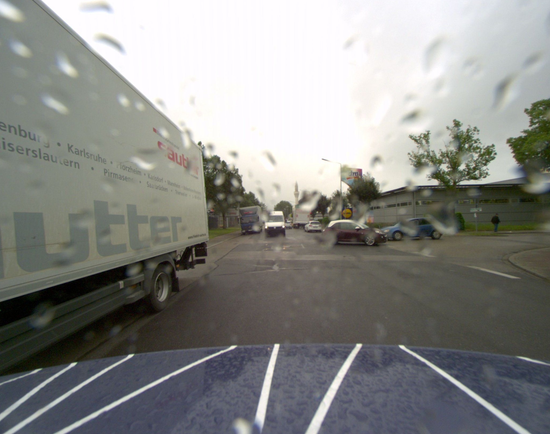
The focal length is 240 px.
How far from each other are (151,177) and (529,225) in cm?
3353

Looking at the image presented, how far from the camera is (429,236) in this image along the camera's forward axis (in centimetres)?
1557

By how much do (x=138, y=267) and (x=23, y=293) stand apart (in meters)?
1.50

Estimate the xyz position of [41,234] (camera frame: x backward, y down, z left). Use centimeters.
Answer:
(-222, 16, 211)

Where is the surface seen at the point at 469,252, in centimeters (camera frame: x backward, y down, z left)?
(-1085, 163, -877)

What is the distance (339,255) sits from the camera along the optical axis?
431 inches

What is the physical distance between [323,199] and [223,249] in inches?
1585

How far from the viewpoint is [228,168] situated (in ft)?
94.1

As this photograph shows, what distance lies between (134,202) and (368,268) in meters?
7.12

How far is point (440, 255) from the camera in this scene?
10500 millimetres

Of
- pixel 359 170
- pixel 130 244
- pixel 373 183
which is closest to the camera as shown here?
pixel 130 244

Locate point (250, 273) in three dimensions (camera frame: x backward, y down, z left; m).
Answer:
(-7.94, 1.87, 0.82)

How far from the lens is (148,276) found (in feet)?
12.8

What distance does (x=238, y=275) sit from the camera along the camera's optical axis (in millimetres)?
7895

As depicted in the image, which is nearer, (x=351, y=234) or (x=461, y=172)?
(x=351, y=234)

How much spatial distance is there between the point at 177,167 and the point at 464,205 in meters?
33.2

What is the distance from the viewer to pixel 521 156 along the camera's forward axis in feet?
41.2

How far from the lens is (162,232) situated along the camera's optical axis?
4.48 meters

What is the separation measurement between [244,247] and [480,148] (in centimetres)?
2063

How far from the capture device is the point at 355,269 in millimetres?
7958

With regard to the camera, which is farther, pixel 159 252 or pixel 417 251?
pixel 417 251

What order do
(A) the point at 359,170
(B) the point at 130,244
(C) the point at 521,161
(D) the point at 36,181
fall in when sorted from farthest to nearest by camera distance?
1. (A) the point at 359,170
2. (C) the point at 521,161
3. (B) the point at 130,244
4. (D) the point at 36,181
